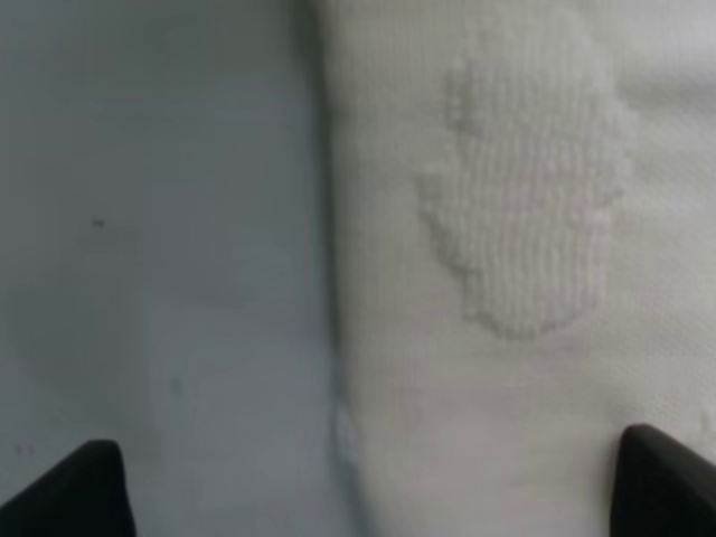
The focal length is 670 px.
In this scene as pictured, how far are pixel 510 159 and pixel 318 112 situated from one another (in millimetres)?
30

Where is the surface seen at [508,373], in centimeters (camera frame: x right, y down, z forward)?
(2.5, 1.7, 11.3)

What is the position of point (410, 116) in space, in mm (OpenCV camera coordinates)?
(8, -23, 100)

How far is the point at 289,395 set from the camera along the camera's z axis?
0.12 m

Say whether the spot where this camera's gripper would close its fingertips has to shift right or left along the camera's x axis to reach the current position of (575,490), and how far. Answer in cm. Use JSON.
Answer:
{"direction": "right", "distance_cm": 3.4}

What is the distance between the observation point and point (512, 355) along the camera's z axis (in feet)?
0.37

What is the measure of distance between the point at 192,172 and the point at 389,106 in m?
0.03

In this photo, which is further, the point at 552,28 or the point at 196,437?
the point at 196,437

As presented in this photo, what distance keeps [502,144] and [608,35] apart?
0.80 inches

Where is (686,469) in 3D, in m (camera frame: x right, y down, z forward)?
(0.047, 0.028, 0.097)

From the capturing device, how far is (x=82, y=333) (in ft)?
0.39

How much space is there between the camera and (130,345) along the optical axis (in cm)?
11.9

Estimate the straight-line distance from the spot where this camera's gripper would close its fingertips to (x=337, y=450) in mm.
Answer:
9

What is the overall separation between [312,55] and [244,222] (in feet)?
0.09

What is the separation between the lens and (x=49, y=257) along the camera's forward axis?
11.4cm

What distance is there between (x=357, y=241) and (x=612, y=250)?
4.0 cm

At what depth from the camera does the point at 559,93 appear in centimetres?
9.7

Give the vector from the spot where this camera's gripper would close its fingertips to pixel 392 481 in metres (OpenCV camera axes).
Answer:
(0.002, 0.006, 0.001)

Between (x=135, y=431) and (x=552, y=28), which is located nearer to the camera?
(x=552, y=28)

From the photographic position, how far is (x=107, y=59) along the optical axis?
0.10 metres

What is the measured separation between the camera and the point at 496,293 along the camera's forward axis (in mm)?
107

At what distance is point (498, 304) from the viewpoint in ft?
0.35
